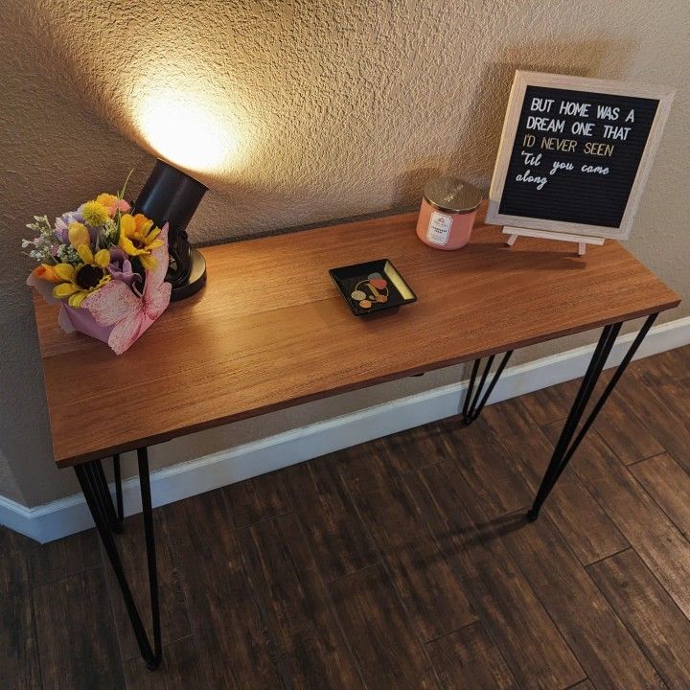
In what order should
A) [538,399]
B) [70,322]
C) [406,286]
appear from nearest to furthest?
[70,322]
[406,286]
[538,399]

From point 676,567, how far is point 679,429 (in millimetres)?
571

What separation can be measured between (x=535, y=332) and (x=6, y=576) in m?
1.53

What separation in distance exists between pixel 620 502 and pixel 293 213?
1415 mm

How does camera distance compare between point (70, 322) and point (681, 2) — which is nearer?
point (70, 322)

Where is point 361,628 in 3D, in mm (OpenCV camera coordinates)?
(45, 760, 1640)

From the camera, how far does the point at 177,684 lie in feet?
4.96

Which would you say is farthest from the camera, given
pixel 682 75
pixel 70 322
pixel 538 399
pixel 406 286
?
pixel 538 399

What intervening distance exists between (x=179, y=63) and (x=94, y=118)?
0.58 feet

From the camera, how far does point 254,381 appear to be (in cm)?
105

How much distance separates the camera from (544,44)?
129cm

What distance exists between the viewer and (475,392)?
6.98ft

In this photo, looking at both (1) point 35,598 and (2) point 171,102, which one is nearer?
(2) point 171,102

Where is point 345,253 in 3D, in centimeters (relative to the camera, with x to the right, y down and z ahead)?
(0, -20, 131)

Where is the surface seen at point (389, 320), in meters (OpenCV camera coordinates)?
(0.09, -0.05, 1.19)

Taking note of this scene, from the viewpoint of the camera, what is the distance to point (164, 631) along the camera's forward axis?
1603mm

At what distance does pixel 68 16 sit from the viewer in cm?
95

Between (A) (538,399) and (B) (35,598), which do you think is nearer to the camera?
(B) (35,598)

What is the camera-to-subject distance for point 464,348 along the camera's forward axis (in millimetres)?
1145

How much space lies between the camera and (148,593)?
5.48 feet

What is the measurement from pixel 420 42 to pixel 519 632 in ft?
4.86

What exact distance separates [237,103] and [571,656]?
1583 millimetres

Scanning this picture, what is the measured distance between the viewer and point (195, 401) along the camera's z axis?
3.33 feet
